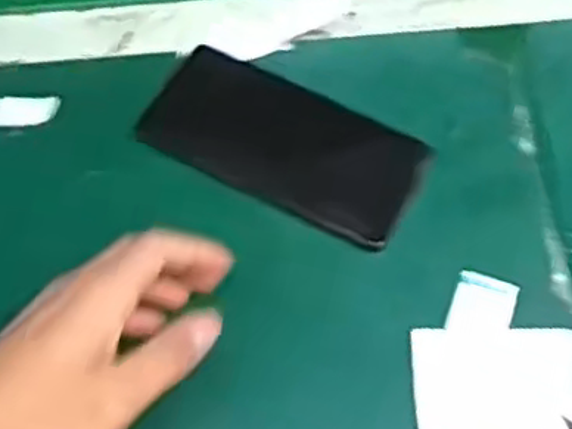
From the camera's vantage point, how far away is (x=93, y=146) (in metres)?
0.543

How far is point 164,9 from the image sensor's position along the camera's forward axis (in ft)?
1.965

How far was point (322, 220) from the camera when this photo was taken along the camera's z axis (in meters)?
0.523

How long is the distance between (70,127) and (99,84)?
0.106ft

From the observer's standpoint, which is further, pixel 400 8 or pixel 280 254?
pixel 400 8

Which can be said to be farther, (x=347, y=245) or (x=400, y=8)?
(x=400, y=8)

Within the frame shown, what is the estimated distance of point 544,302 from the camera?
49.4 cm

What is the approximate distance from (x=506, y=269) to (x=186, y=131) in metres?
0.201

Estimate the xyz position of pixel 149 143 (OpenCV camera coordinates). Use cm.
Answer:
(-8.1, -4.2, 54.7)

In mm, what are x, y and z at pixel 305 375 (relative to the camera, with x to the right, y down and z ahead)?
(10, 81, 477)

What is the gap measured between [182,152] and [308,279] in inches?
4.43

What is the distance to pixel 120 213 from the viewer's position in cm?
52.9

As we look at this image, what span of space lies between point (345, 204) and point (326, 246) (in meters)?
0.031

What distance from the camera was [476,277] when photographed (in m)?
0.504

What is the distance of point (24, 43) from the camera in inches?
22.71

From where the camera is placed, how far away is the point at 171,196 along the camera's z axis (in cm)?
53.3

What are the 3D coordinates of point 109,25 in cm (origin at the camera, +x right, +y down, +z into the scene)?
(-11.3, -12.1, 58.2)

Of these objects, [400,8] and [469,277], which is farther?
[400,8]

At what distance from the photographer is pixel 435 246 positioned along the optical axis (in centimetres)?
51.1

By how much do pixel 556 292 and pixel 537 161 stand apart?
0.269 feet

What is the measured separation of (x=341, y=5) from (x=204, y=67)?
0.094 metres
